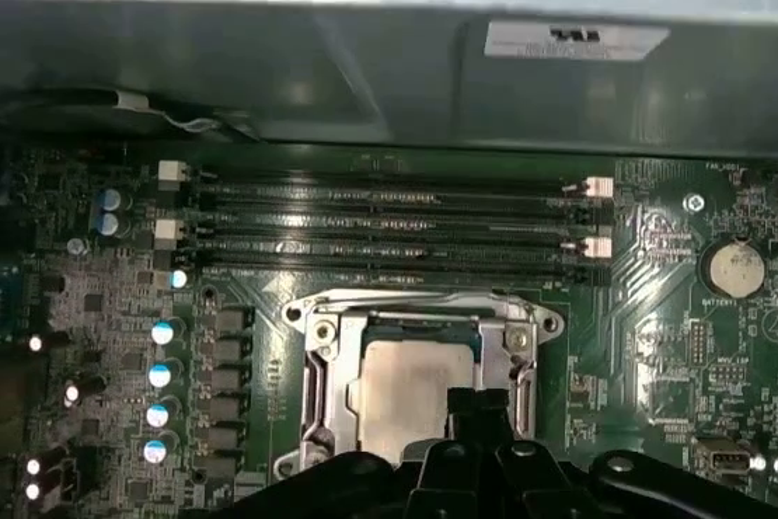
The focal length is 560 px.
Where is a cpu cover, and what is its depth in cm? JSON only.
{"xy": [421, 317], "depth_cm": 19.9}
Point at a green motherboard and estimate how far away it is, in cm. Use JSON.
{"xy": [658, 321], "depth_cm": 20.3}
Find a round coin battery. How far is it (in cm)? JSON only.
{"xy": [731, 267], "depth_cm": 19.9}
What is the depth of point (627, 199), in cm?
20.6
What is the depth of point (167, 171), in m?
0.188
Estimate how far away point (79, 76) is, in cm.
14.2
